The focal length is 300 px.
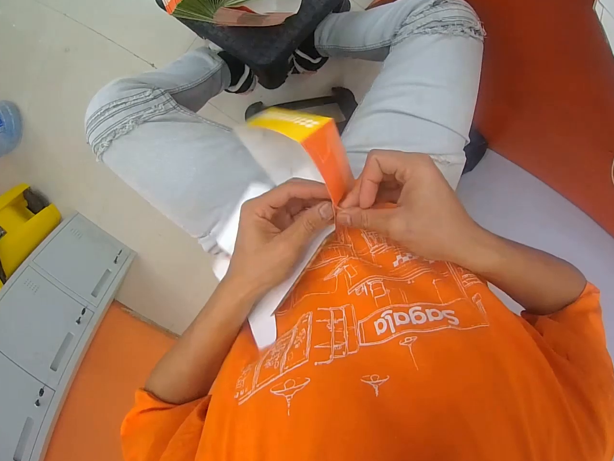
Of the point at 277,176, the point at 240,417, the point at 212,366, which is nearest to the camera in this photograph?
the point at 240,417

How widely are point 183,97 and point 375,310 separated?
453mm

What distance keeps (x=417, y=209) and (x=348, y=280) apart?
102 mm

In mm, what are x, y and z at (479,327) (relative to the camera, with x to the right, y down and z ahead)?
(140, 78, 199)

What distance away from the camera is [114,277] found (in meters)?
1.020

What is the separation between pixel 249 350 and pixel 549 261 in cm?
33.5

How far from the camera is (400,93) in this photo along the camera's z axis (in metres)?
0.387

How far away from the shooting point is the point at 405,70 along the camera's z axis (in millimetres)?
376

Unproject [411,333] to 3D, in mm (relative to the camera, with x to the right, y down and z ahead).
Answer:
(83, 79, 209)

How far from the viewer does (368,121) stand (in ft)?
1.406

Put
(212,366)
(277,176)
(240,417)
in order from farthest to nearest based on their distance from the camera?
(277,176) > (212,366) > (240,417)

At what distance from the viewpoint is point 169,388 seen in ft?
0.936

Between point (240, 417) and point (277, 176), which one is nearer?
point (240, 417)

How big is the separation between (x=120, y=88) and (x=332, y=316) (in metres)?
0.407

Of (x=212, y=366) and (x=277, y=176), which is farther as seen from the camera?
(x=277, y=176)

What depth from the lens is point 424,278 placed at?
0.259 metres

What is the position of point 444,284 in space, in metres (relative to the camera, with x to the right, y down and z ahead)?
(0.129, 0.050, 0.251)

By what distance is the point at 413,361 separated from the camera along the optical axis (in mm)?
190

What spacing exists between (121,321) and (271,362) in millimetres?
1572

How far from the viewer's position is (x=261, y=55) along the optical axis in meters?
0.442

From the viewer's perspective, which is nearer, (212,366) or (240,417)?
(240,417)

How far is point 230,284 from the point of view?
11.06 inches

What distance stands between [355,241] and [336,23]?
50.5cm
